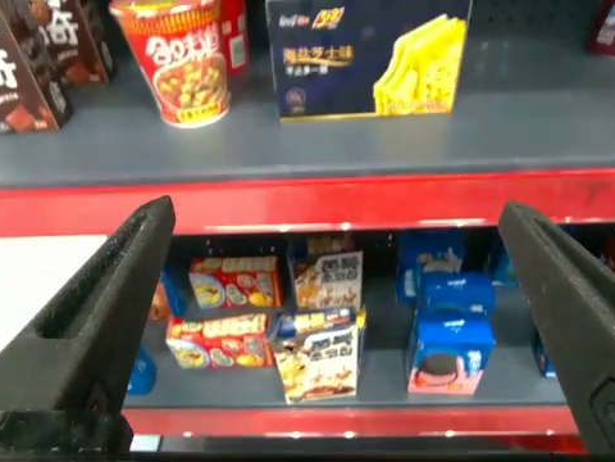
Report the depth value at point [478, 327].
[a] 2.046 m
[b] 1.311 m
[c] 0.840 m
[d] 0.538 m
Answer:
[d]
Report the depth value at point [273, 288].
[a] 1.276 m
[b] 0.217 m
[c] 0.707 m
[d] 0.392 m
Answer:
[c]
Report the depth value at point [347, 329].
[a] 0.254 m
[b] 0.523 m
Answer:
[b]
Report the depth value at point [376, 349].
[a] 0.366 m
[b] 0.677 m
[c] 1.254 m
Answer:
[b]
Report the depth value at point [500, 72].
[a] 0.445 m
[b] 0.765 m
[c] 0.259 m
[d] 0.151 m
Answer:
[a]
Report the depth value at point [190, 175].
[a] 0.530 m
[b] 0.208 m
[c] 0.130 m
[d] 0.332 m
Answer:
[d]
